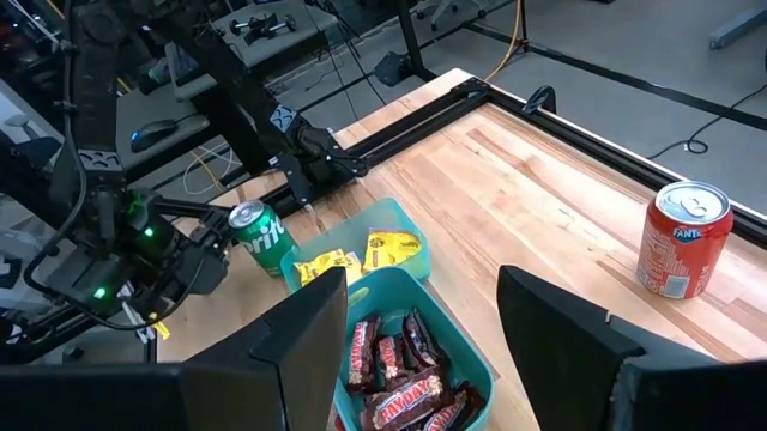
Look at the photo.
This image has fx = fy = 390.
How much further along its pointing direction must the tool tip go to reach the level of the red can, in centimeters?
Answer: 22.3
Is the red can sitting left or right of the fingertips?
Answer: right
